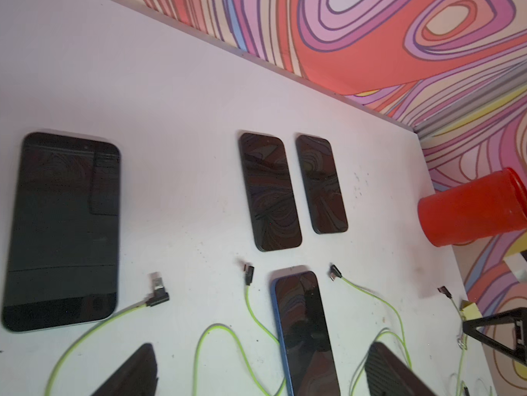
The phone at pixel 60,288 — real length?
1) 5.7 inches
2) 3.3 inches
Answer: 1
How far is the red cup at pixel 486,206 from me, looking through this camera?
1) 4.3 inches
2) 8.8 inches
3) 2.1 inches
4) 17.8 inches
Answer: 4
What distance is the phone at pixel 60,288 from the camera at?
1) 34.4 inches
2) 16.2 inches
3) 72.6 inches
4) 7.7 inches
Answer: 4
